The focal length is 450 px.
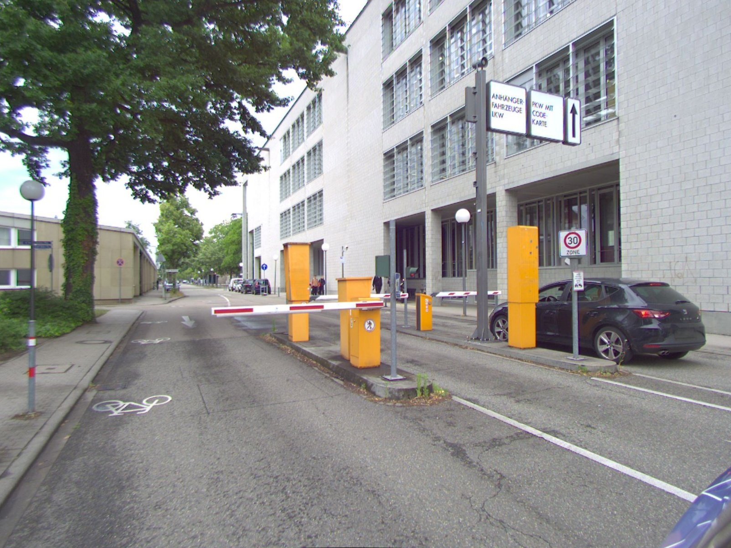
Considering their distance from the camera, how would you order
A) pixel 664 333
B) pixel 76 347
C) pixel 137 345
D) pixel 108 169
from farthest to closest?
pixel 108 169, pixel 137 345, pixel 76 347, pixel 664 333

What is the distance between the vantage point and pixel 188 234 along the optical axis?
4320 cm

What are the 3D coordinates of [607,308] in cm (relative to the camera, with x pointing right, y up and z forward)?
(404, -55, 770)

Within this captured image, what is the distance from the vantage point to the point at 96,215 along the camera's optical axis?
15191 mm

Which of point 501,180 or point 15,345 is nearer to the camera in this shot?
point 15,345

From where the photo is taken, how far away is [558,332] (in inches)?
342

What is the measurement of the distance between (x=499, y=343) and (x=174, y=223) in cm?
4387

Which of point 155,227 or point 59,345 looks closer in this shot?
point 59,345

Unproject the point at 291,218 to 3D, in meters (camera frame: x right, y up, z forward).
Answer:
(-7.90, 5.62, 47.79)

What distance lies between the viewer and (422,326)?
11.6 metres

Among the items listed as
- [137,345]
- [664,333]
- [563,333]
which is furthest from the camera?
[137,345]

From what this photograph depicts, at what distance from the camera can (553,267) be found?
754 inches

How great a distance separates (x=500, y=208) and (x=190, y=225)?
37147 mm

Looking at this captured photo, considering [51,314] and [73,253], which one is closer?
[51,314]

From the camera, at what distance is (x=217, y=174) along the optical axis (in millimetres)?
19884

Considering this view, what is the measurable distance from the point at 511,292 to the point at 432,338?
8.00ft

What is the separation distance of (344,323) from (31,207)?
9659 millimetres

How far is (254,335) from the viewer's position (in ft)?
38.1

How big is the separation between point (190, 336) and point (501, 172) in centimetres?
1309

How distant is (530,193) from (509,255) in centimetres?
1198

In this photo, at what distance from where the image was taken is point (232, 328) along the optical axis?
44.4ft

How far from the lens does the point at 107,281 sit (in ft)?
100

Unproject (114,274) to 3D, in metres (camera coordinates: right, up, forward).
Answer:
(-17.33, -0.05, 30.77)
